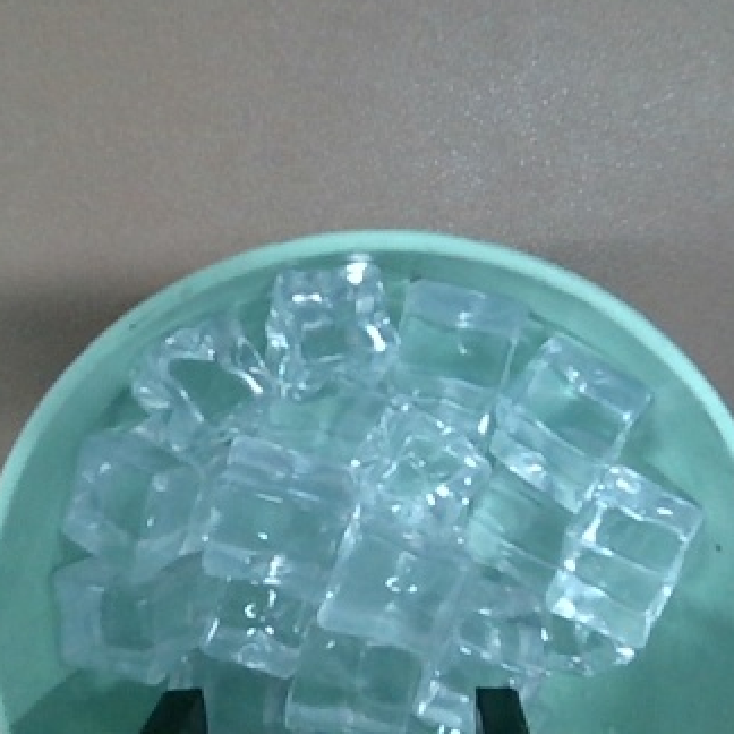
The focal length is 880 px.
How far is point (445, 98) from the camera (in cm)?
18.0
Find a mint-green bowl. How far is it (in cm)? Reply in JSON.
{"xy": [667, 728], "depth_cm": 16.3}
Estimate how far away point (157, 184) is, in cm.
18.2
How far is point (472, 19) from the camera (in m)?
0.177
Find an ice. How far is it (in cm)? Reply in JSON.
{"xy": [569, 408], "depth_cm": 16.0}
